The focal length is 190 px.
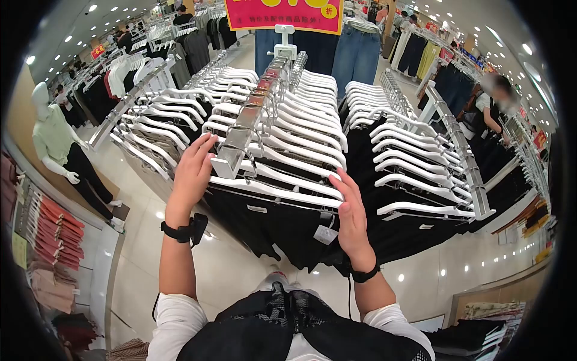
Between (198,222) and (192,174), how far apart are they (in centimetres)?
11.2

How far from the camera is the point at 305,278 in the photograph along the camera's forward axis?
1.442m

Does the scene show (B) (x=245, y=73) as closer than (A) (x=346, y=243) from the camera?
No

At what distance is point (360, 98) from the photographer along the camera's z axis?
28.24 inches

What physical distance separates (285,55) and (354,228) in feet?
1.372

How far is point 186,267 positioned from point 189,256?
0.083 ft

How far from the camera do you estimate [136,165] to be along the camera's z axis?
49.4cm

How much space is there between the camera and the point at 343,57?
5.603 feet

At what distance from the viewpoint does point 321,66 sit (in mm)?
1804

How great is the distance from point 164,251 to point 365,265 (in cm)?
40.5

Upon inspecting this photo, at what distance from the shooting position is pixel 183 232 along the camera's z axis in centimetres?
32.4

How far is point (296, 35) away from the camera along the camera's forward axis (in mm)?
1550

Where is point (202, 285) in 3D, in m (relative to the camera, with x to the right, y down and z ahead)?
(-0.700, 0.965, 1.291)

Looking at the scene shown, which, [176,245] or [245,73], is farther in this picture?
[245,73]

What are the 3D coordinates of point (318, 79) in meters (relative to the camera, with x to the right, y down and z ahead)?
(0.173, -0.459, 0.799)

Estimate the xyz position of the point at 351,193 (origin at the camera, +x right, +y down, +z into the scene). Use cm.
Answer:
(11.8, 3.3, 30.2)

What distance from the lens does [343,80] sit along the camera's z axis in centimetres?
193.7

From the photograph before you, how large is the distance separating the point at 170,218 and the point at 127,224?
2126mm

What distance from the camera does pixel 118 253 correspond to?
126.5cm

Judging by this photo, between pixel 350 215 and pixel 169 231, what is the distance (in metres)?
0.344
